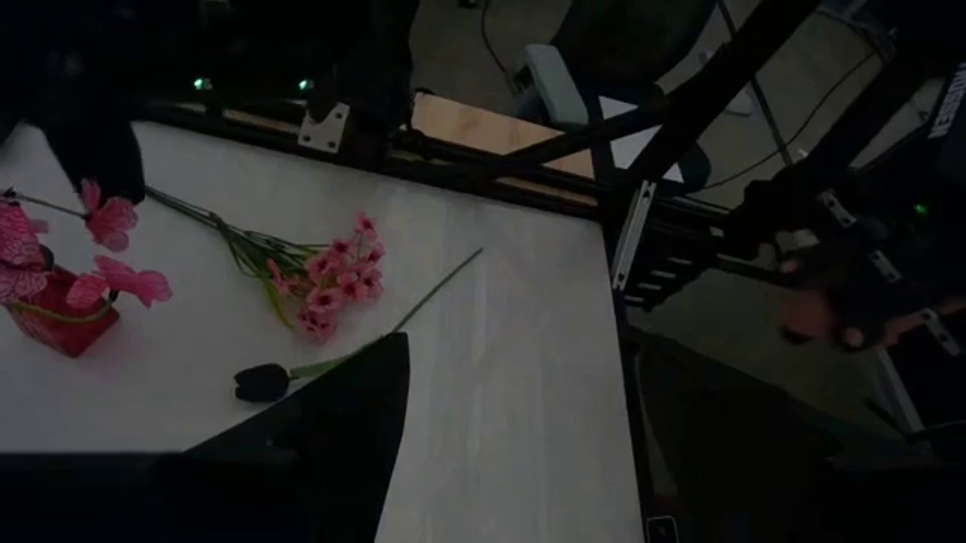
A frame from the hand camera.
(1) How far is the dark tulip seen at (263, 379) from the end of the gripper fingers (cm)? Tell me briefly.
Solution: roughly 40.8 cm
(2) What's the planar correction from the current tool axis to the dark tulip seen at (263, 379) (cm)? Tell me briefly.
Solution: Move 21.6 cm left and 18.7 cm down.
